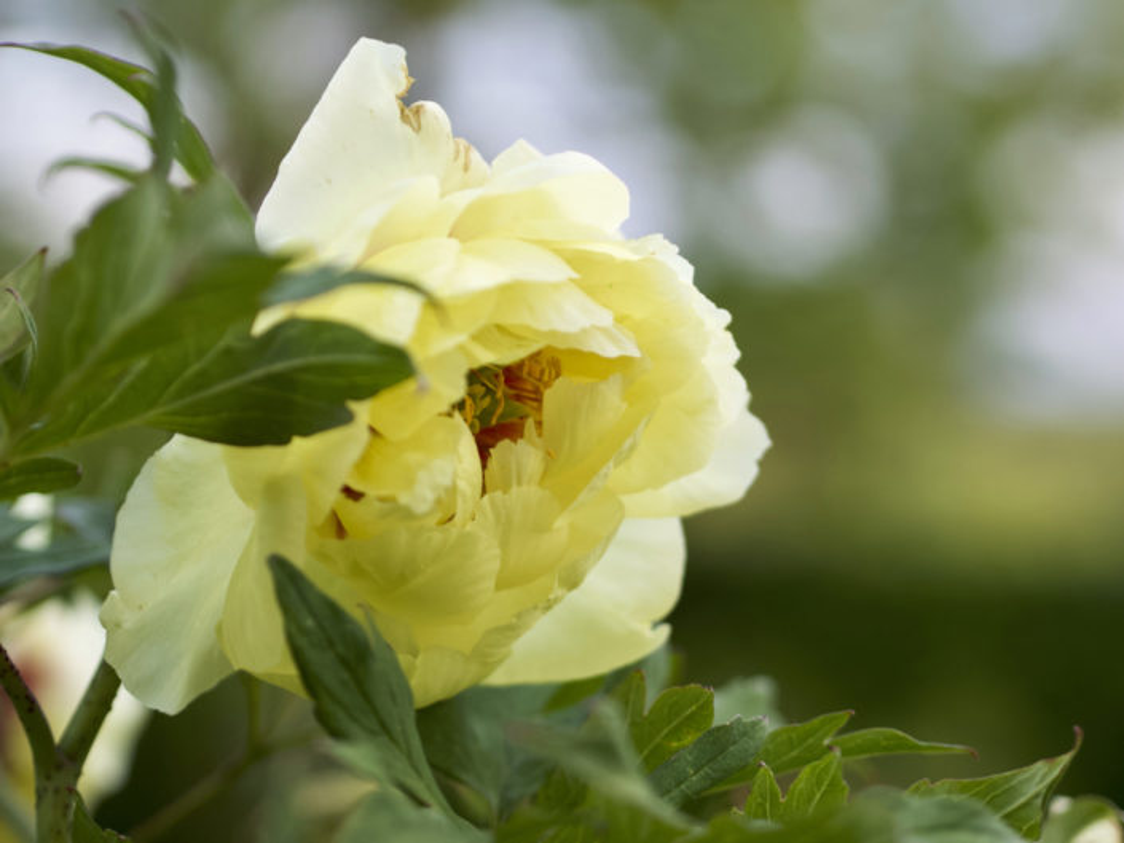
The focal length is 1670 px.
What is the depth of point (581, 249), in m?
0.390
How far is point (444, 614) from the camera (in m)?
0.375
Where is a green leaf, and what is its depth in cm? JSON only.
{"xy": [238, 389], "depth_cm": 34.3}
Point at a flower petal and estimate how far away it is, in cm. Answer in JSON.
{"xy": [174, 574], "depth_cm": 38.4}
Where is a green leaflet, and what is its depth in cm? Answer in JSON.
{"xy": [353, 687], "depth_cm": 34.0}
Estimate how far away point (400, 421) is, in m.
0.358
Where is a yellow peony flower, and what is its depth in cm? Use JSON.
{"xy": [456, 446], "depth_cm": 36.8}
